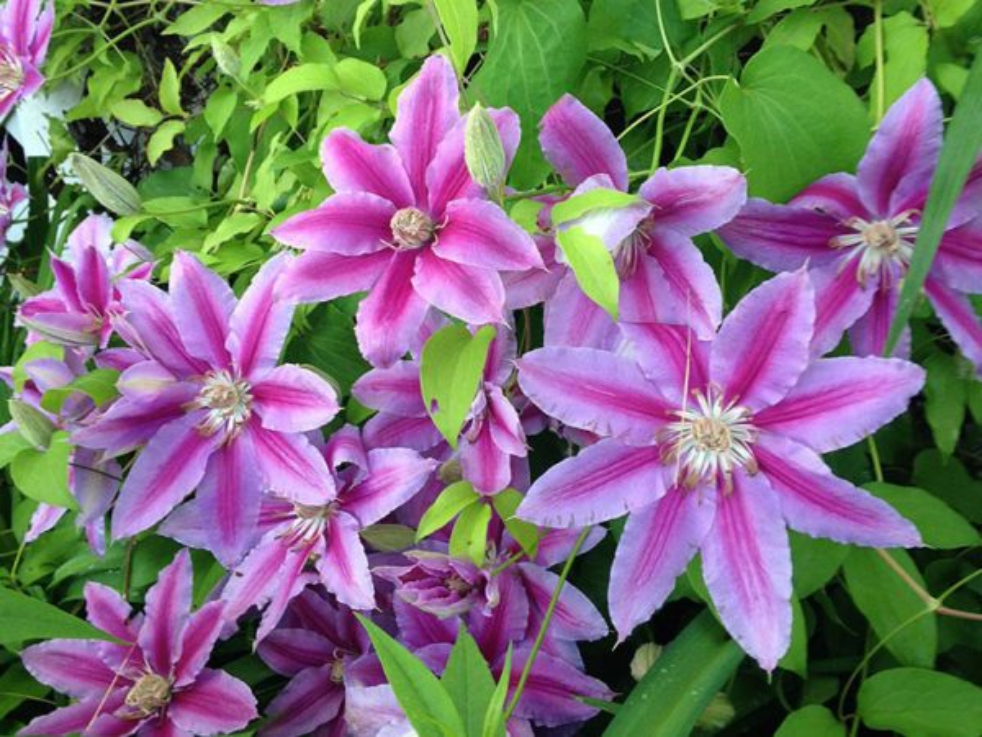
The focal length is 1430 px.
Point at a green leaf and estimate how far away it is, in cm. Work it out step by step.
Position in the image: (792, 122)
Edge pixels: (753, 56), (824, 174)
Size in pixels = sqrt((824 - 753)^2 + (174 - 56)^2) = 138 px
Physical size ≈ 5.2 cm
Depth = focal length * physical size / size in pixels = 1430 * 5.2 / 138 = 53.9 cm
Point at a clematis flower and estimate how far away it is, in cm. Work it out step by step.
Position in the image: (717, 457)
Edge pixels: (524, 500), (920, 385)
Size in pixels = sqrt((920 - 524)^2 + (500 - 385)^2) = 412 px
Physical size ≈ 15.2 cm
Depth = focal length * physical size / size in pixels = 1430 * 15.2 / 412 = 52.8 cm
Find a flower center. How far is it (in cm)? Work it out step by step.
Position in the image: (711, 439)
Edge pixels: (693, 487), (722, 393)
Size in pixels = sqrt((722 - 693)^2 + (487 - 393)^2) = 98 px
Physical size ≈ 3.7 cm
Depth = focal length * physical size / size in pixels = 1430 * 3.7 / 98 = 54.0 cm
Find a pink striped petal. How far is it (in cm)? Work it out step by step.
Position in the image: (750, 569)
Edge pixels: (738, 470), (761, 667)
Size in pixels = sqrt((761 - 738)^2 + (667 - 470)^2) = 198 px
Physical size ≈ 7.2 cm
Depth = focal length * physical size / size in pixels = 1430 * 7.2 / 198 = 52.0 cm
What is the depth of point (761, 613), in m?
0.513
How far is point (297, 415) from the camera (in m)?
0.603
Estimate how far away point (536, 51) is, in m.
0.577
